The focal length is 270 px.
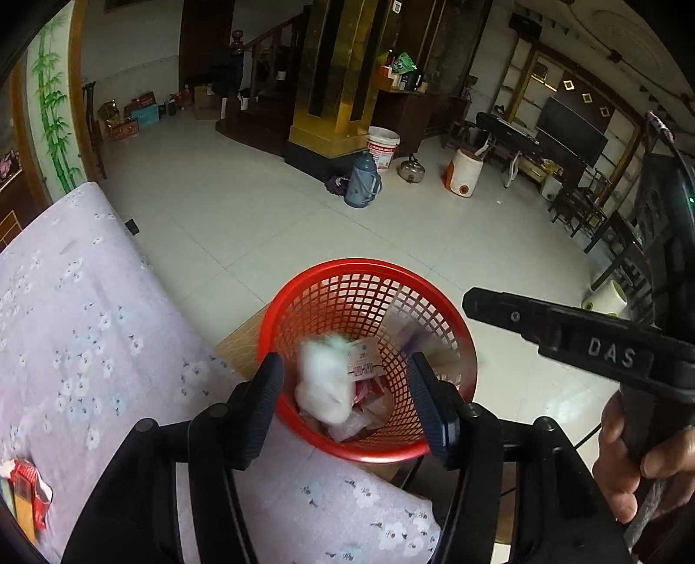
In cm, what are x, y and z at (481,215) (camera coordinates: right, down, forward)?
(119.8, -64.8, 209.8)

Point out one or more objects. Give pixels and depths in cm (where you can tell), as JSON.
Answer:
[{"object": "red packet", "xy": [41, 499]}, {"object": "white crumpled tissue", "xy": [324, 382], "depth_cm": 26.4}, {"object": "lilac flowered cloth", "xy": [87, 330]}, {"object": "red mesh basket", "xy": [370, 265]}, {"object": "printed paper slip", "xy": [363, 358], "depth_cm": 30.7}, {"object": "blue flask", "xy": [363, 180], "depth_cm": 157.6}]

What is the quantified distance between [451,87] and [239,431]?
475.0 cm

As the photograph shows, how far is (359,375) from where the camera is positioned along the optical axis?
0.992 ft

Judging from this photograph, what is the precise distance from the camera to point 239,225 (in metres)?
1.453

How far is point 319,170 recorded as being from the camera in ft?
6.124

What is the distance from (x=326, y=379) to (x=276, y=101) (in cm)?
294.1

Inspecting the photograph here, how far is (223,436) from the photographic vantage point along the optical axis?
0.208 ft

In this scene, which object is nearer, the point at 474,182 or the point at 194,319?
the point at 194,319

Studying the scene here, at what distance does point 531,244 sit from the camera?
203.0 centimetres

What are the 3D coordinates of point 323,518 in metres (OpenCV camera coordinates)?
(-0.017, 0.176, 0.148)

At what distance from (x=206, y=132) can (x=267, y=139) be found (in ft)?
3.131

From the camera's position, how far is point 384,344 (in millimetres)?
348

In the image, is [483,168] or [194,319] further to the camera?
[483,168]

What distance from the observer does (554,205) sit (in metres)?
2.791

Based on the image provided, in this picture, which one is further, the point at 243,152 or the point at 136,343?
the point at 243,152

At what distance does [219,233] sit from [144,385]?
4.527 ft

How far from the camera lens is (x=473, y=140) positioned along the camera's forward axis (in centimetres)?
359.6
